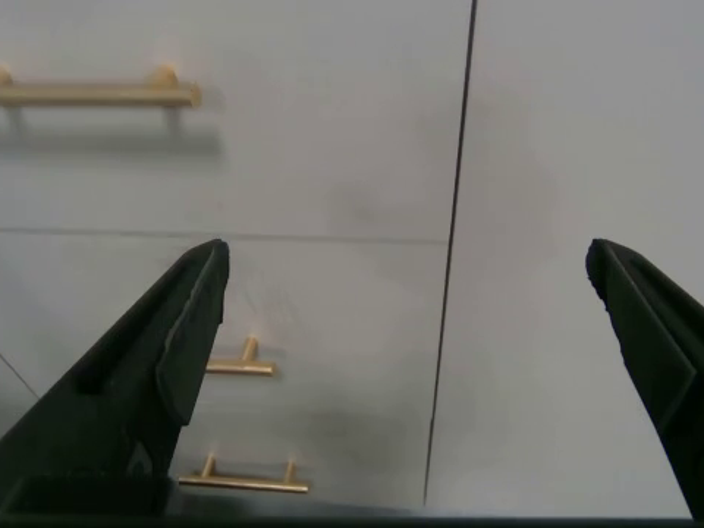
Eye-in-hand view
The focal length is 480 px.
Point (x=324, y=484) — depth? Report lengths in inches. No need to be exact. 24 in
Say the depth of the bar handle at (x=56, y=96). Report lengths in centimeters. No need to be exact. 23 cm
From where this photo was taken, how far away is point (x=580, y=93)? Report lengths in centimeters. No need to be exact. 23 cm
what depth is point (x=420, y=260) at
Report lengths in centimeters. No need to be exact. 32 cm
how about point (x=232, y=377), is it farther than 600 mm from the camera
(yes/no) No
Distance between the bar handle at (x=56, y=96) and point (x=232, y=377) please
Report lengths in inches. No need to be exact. 11 in
